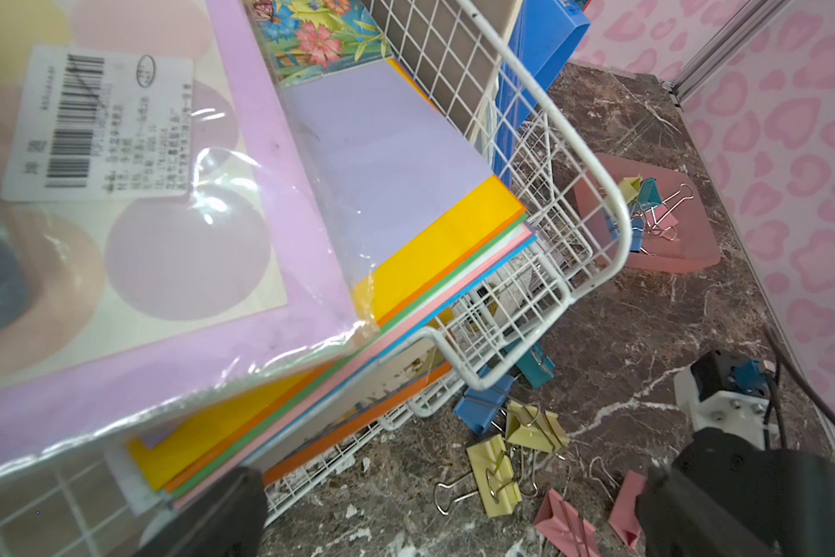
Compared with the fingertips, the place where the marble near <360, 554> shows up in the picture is lower.
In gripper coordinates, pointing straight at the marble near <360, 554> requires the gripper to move down.
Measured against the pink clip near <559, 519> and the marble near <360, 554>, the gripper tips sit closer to the marble.
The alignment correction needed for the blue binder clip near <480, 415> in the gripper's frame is 2.3 cm to the right and 17.1 cm down.
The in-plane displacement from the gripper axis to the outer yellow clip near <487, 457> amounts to 2.8 cm to the right and 18.8 cm down.
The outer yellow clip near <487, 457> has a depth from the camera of 32.0 cm.
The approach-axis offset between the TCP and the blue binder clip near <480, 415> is 18.2 cm.
